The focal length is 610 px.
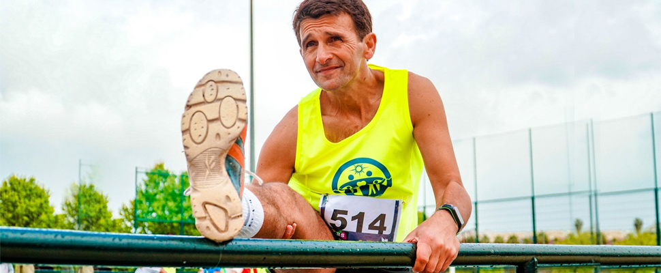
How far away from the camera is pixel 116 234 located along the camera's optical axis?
2.87ft

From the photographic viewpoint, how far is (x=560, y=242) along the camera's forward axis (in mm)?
10383

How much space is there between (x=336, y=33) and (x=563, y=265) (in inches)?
45.7

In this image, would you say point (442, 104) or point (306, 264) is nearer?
point (306, 264)

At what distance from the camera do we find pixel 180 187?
13539 mm

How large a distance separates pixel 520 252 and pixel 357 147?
1031mm

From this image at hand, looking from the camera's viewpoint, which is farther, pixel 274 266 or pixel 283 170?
pixel 283 170

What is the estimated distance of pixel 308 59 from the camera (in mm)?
2270

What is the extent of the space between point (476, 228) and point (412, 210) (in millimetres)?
9713

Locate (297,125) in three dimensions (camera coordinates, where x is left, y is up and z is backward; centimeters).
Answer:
(14, 5, -250)

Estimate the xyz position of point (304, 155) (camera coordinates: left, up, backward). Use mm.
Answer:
(102, -75, -2445)

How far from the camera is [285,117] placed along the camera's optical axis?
2578 millimetres

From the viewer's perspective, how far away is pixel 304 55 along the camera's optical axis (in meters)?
2.32

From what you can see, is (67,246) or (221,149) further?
(221,149)

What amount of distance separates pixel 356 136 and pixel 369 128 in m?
0.06

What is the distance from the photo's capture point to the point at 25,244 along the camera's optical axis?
79 cm

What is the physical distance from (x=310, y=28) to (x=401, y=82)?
16.6 inches

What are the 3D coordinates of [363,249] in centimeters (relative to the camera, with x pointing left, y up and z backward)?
(-6, -21, -114)

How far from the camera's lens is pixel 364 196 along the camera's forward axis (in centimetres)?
237

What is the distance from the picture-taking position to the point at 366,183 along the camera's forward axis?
236cm

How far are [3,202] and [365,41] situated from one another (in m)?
16.9

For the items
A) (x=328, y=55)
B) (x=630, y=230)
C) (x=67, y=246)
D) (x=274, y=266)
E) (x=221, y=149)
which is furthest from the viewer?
(x=630, y=230)

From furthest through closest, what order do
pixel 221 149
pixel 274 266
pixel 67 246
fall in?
pixel 221 149, pixel 274 266, pixel 67 246
